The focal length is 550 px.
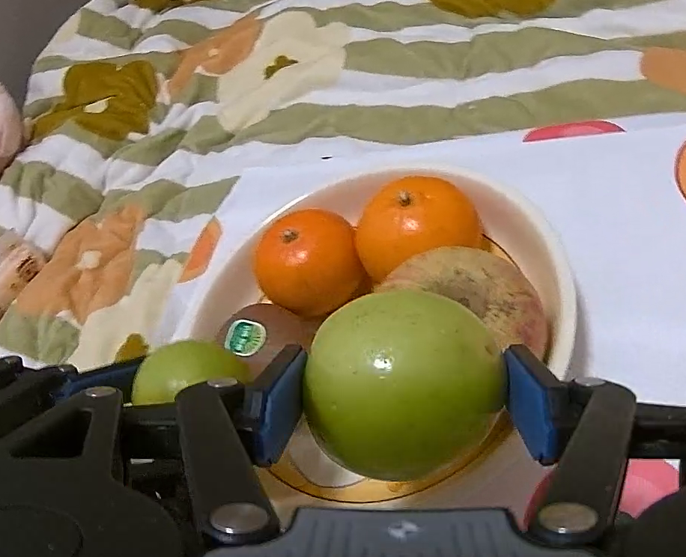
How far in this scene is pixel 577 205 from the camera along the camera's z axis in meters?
0.28

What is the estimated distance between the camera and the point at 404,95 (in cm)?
71.8

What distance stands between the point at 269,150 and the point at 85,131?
0.41m

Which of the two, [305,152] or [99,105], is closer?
[305,152]

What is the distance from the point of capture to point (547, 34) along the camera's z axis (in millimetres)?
658

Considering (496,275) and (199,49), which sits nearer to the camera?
(496,275)

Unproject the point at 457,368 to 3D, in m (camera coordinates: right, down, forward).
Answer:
(0.025, 0.020, 0.121)

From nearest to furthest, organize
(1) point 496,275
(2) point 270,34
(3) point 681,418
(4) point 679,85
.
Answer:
(3) point 681,418, (1) point 496,275, (4) point 679,85, (2) point 270,34

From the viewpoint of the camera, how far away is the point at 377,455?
123 mm

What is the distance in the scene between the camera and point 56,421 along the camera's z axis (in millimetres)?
83

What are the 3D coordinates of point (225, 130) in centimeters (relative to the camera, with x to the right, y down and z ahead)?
(-18.7, -22.8, 84.3)

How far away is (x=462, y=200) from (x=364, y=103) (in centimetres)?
52.0

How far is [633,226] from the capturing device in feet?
0.85

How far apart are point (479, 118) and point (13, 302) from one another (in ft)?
2.35

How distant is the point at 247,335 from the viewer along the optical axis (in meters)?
0.26

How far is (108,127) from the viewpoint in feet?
3.09

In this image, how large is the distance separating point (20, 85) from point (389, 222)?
1.21 meters

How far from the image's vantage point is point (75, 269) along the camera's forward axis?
30.35 inches

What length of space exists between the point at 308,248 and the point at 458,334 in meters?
0.16

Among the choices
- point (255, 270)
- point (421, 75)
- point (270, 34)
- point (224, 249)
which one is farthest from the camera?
point (270, 34)

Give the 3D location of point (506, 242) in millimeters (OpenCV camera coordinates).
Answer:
(81, -17, 268)

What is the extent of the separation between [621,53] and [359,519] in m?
0.68

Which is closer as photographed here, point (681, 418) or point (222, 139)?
point (681, 418)
